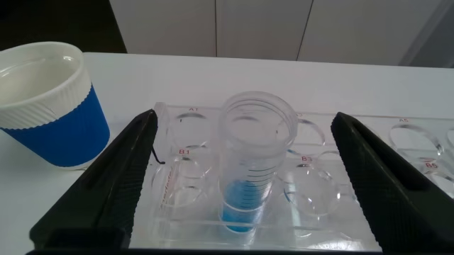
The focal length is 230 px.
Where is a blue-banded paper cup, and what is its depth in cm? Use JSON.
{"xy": [52, 119], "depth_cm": 15.6}
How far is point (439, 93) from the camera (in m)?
0.275
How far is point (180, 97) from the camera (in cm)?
27.3
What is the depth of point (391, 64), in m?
0.801
